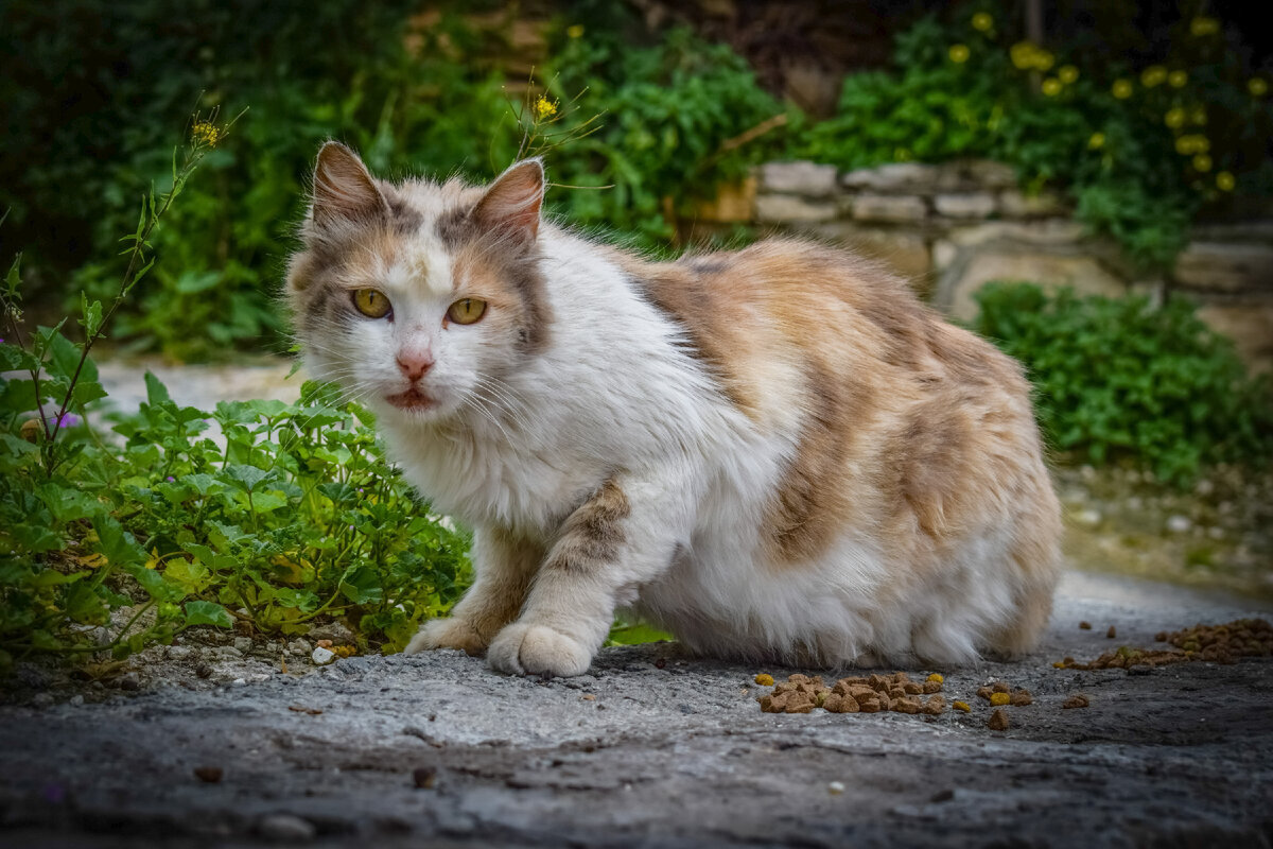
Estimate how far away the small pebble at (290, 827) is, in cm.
152.1
